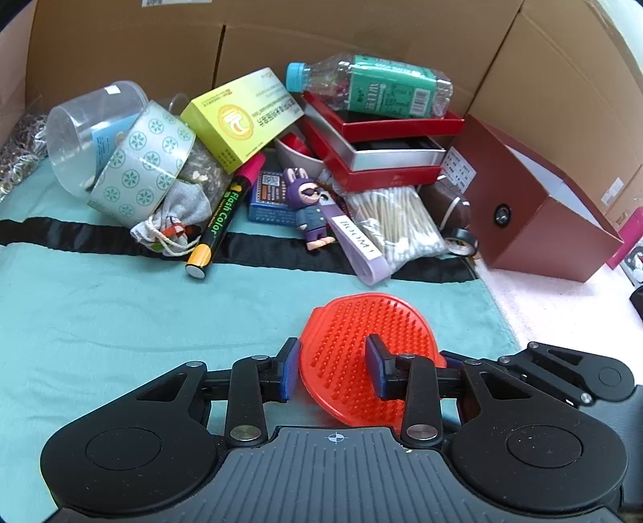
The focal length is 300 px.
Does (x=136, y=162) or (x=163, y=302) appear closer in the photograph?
(x=136, y=162)

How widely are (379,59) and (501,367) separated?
0.907 feet

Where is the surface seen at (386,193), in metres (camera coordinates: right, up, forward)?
(0.044, 0.068, 0.246)

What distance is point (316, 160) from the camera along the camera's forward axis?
0.255 metres

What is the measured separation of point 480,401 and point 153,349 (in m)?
0.160

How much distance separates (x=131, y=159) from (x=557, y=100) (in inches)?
22.32

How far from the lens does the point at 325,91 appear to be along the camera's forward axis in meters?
0.241

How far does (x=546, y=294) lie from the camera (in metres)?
0.303

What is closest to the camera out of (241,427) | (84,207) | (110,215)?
(241,427)

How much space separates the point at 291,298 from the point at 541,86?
1.555 feet

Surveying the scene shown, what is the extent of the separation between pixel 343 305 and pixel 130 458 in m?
0.142

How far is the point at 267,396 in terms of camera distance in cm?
9.4

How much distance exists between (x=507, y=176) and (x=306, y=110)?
0.220 m

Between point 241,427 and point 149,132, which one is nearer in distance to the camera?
point 241,427

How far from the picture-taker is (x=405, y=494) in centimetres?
4.4

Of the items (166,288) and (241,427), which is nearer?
(241,427)

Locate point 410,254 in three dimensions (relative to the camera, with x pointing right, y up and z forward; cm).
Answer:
(6.2, 1.6, 23.9)

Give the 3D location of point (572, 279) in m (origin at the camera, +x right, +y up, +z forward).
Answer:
(0.372, -0.009, 0.361)

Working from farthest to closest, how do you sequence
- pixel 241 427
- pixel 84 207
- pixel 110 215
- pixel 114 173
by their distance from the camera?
pixel 84 207 → pixel 110 215 → pixel 114 173 → pixel 241 427

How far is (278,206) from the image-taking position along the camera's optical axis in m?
0.236

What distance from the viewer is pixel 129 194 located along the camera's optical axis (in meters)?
0.150

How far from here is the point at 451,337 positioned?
0.720ft

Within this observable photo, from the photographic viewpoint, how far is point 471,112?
1.147 ft
